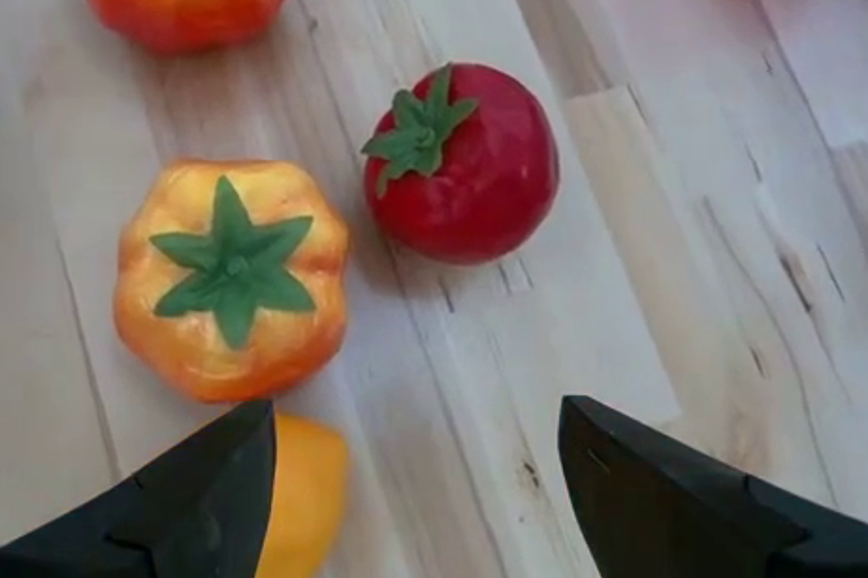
To correct an aim that landed on the red fruit at (460,176) when the yellow fruit at (313,452) was the target, which way in the image should it move, left or right?

left

Interpolating halfway from the yellow fruit at (313,452) toward the red fruit at (460,176), is the new point to the right or left of where you started?

right

